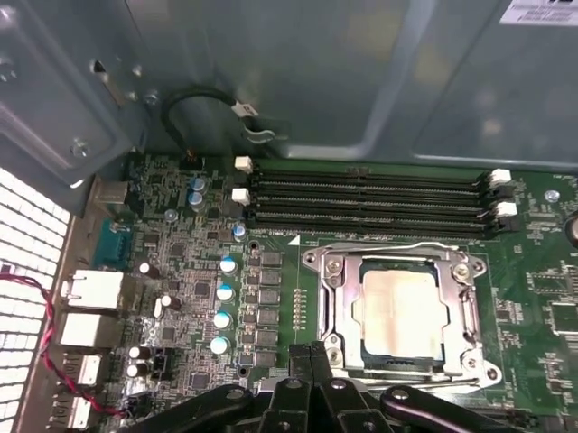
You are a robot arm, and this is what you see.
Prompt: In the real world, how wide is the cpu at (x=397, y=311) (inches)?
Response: 1.9 in.

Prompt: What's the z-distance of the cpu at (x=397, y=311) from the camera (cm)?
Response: 18.3 cm.

